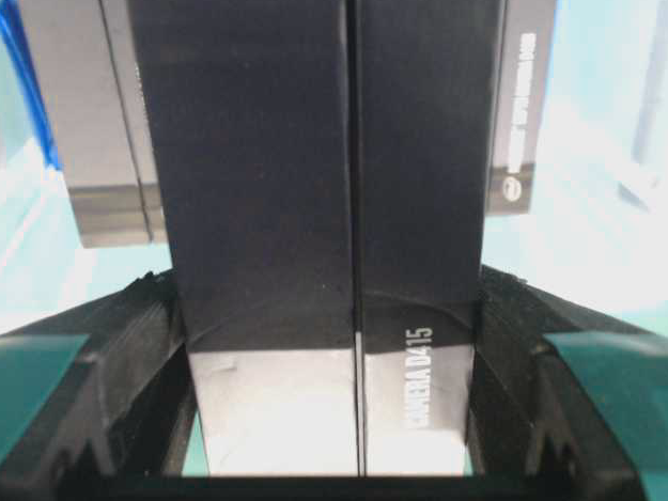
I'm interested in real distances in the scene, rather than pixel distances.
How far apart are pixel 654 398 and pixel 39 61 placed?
0.825 feet

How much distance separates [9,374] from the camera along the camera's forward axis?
0.096m

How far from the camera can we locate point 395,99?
11.7 centimetres

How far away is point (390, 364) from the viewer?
14.2cm

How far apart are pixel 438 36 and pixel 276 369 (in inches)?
2.83

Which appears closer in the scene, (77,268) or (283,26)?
(283,26)

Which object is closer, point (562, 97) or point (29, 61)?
point (29, 61)

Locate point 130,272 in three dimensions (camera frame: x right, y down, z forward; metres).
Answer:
(-0.097, 0.011, 0.324)

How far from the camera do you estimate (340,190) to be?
0.405ft

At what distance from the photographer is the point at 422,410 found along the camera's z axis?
5.79 inches

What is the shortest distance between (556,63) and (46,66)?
0.256 meters

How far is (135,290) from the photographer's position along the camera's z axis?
135 millimetres

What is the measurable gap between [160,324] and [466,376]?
6.4cm

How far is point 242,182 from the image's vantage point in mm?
122

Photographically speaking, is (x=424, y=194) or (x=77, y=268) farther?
(x=77, y=268)

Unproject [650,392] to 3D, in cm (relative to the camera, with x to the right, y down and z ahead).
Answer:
(4.2, 1.9, 9.1)

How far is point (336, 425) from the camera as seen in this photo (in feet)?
0.483

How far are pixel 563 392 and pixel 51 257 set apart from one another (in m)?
0.291

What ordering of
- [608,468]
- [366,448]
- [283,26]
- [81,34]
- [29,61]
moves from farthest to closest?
[29,61]
[81,34]
[366,448]
[283,26]
[608,468]

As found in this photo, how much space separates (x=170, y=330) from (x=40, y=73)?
0.565ft

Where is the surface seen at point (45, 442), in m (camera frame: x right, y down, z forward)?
(-0.039, 0.026, 0.091)

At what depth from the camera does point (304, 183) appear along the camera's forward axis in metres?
0.123

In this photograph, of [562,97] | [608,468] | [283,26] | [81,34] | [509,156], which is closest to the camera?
[608,468]
